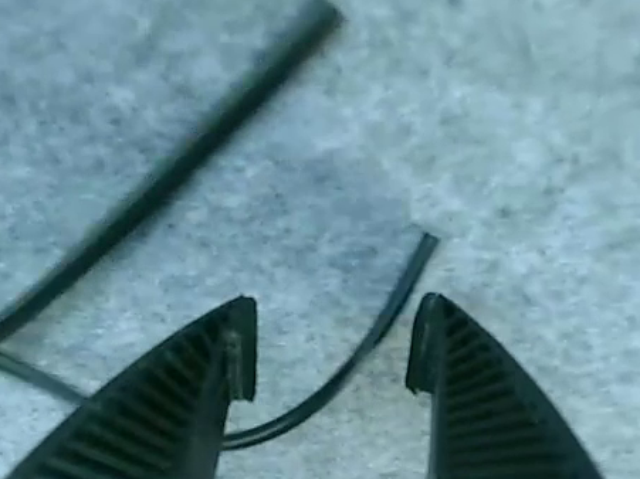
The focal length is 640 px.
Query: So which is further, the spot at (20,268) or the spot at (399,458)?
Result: The spot at (399,458).
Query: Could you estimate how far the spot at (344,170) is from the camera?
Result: 11.6 cm.
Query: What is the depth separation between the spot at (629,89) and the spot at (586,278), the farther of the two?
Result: 2.2 cm.
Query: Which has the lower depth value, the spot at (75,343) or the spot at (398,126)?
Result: The spot at (398,126).
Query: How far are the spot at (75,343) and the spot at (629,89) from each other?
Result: 12.2 cm.
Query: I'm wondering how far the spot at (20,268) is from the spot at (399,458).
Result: 9.9 cm.
